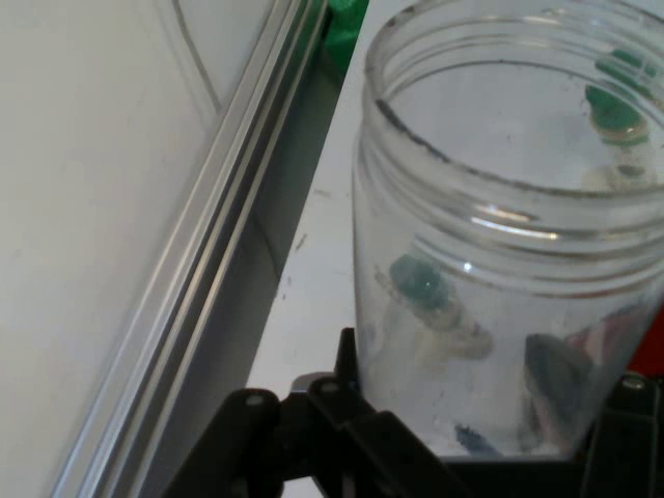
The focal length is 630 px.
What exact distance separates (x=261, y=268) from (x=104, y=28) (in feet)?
1.129

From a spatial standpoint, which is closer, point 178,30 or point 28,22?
point 28,22

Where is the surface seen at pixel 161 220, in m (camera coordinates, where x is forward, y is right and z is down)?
(0.681, -0.185, -0.032)

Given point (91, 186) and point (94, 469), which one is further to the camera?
point (91, 186)

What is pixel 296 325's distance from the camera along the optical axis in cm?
50.1

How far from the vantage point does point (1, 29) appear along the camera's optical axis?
0.540 metres

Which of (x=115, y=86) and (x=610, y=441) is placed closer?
(x=610, y=441)

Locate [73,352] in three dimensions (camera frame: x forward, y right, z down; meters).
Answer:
(0.579, -0.237, 0.094)

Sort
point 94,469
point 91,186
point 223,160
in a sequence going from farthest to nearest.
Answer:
1. point 223,160
2. point 91,186
3. point 94,469

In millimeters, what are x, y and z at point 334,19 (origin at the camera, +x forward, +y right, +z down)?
(875, 3, -321)

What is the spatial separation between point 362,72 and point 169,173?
0.240 meters

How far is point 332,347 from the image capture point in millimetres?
473

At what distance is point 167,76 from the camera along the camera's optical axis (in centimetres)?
70.4

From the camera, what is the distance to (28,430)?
535 millimetres

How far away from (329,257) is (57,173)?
10.47 inches

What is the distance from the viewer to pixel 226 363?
0.762 metres

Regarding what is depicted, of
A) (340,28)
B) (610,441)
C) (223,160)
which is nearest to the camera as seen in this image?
(610,441)

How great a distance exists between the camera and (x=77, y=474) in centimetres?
53.2

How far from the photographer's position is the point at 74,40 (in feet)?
1.980

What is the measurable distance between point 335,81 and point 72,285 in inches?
23.12

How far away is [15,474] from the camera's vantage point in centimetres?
52.1

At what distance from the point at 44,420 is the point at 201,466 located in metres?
0.508

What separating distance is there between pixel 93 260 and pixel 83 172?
8.5cm
